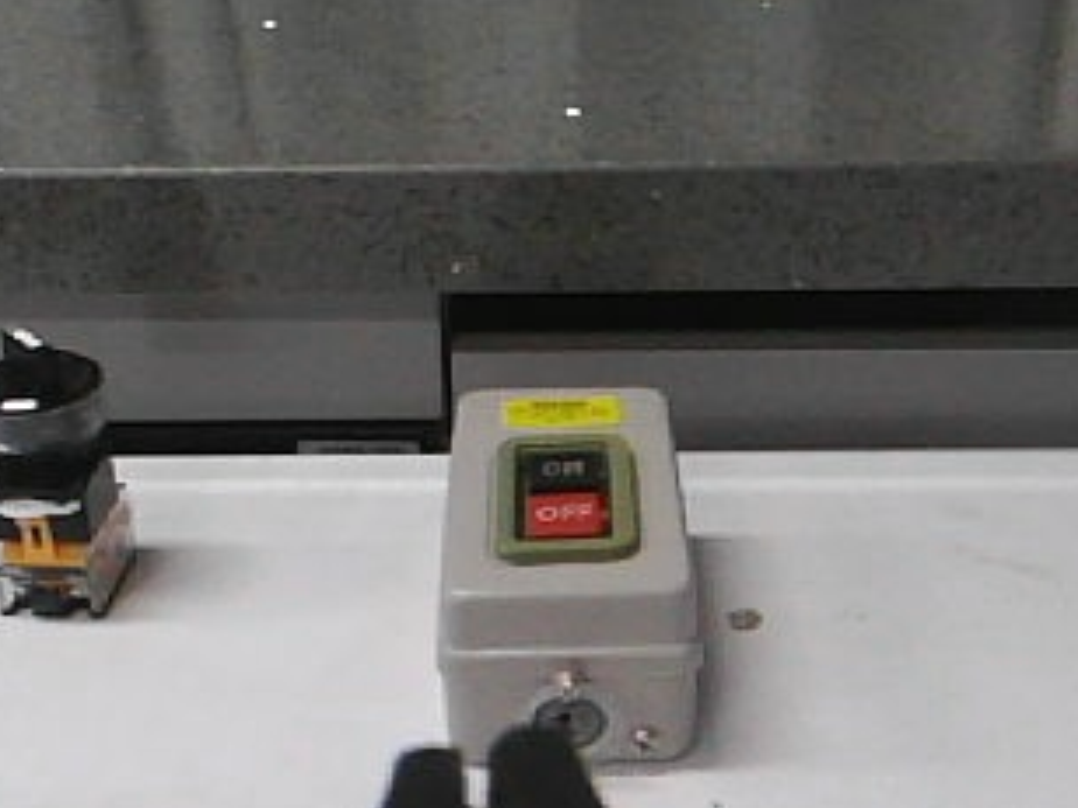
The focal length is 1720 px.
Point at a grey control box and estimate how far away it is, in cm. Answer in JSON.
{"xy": [568, 582], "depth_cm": 37.9}
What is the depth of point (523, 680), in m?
0.385
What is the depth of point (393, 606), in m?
0.462
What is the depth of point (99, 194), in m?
0.497
